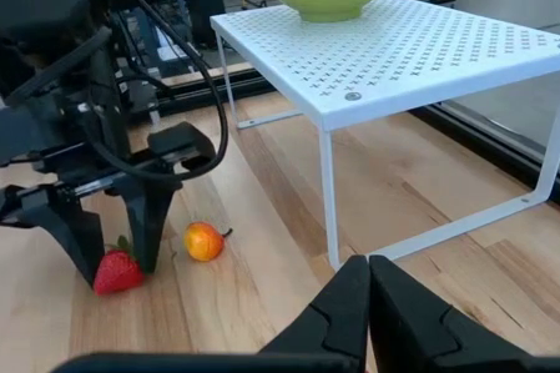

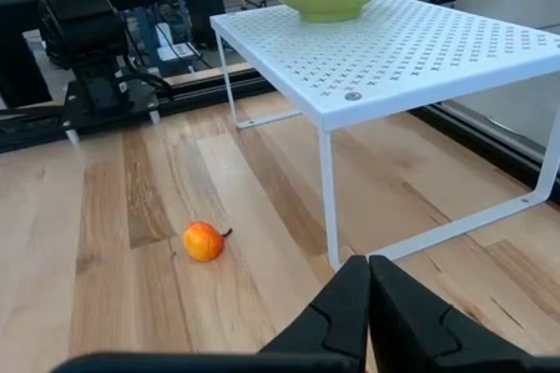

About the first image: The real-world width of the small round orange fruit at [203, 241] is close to 3.4 cm.
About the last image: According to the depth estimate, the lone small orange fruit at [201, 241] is 32.5 cm from the camera.
